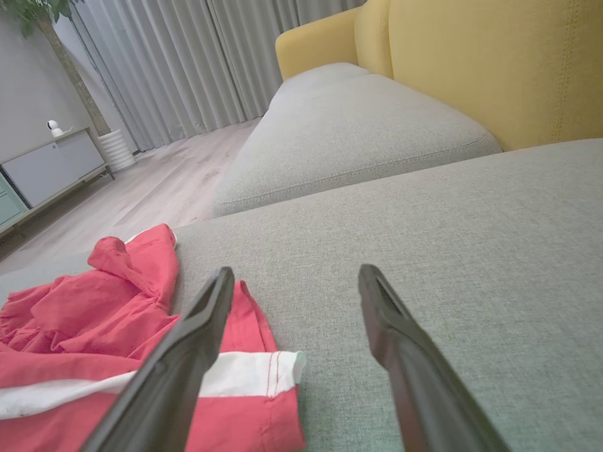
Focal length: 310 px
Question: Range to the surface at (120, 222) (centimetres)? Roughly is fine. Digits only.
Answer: 174

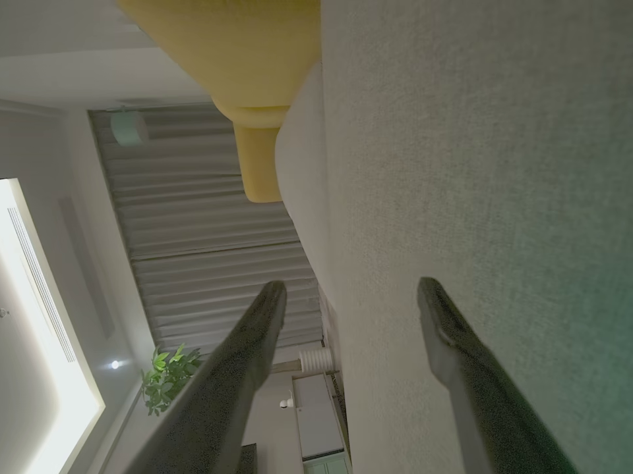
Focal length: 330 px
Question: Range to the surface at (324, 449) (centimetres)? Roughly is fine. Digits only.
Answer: 232

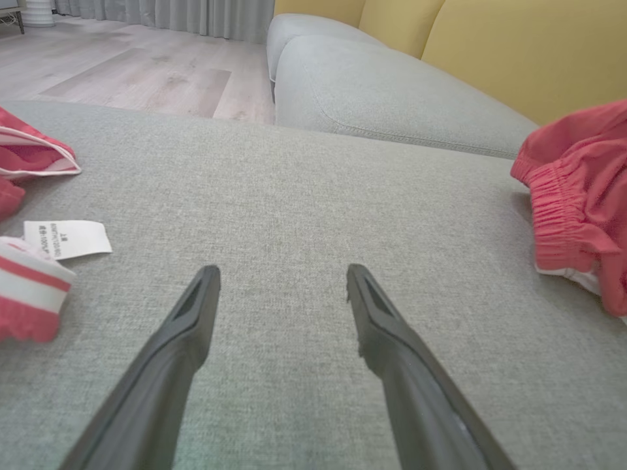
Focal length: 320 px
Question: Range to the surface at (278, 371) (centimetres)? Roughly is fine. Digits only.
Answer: 12

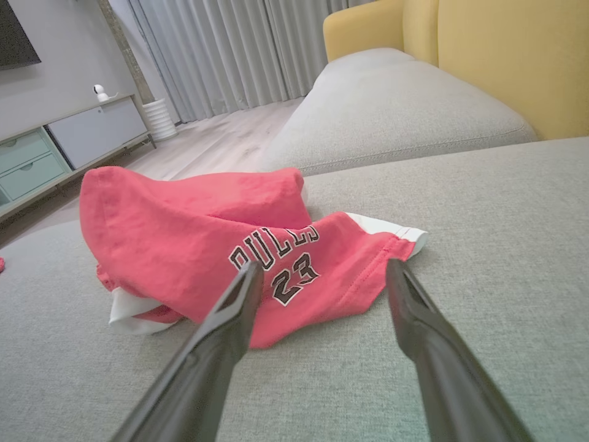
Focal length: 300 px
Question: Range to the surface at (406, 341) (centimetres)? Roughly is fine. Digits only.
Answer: 8

